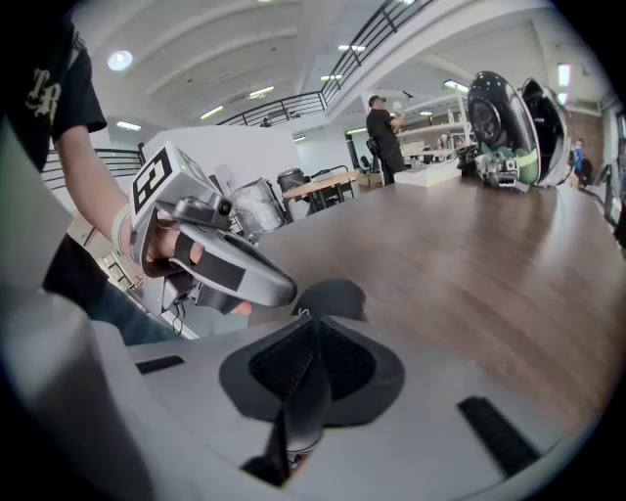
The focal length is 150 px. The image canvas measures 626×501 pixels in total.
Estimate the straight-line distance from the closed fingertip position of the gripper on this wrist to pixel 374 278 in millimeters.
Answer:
136

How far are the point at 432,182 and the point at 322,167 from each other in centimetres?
555.5

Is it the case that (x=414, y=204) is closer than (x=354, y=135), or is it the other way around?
(x=414, y=204)

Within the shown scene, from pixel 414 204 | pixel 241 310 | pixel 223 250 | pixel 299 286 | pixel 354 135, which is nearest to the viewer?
pixel 223 250

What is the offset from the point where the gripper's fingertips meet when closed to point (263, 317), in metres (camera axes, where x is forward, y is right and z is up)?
(0.095, -0.071, -0.055)

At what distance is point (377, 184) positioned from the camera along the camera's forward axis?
12.031 feet

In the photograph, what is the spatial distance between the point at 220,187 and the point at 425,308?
143.38 inches

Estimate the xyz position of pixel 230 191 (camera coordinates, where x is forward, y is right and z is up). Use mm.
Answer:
(2874, -1872, 1191)

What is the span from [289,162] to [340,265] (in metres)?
3.817

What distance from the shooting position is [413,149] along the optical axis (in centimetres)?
245.3

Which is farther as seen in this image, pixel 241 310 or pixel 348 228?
pixel 348 228

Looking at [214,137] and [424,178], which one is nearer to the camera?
[424,178]

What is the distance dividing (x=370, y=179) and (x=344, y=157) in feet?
8.143

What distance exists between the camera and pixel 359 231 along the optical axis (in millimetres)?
333

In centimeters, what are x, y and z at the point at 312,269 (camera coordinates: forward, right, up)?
(27.3, -0.6, -4.5)

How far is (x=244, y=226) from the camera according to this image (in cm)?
216.4

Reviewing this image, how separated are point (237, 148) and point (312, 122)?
3.157 meters

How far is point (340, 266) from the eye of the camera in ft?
0.833

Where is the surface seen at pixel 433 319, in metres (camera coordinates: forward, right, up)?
(0.124, 0.128, -0.080)

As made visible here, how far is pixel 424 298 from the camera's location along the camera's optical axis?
0.484 feet

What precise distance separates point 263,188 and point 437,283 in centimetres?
246.6

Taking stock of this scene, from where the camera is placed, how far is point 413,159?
2.891 meters

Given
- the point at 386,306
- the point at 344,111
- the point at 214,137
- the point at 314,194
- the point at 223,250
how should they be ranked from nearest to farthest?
1. the point at 223,250
2. the point at 386,306
3. the point at 314,194
4. the point at 214,137
5. the point at 344,111

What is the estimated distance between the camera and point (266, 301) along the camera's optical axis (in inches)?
4.17

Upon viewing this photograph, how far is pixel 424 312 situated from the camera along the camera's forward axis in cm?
13.5

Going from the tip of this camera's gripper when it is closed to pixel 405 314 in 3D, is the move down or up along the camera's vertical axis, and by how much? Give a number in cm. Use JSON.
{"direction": "down", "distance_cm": 2.5}

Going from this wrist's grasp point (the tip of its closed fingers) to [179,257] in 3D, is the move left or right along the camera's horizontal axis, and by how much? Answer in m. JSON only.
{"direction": "left", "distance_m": 0.102}
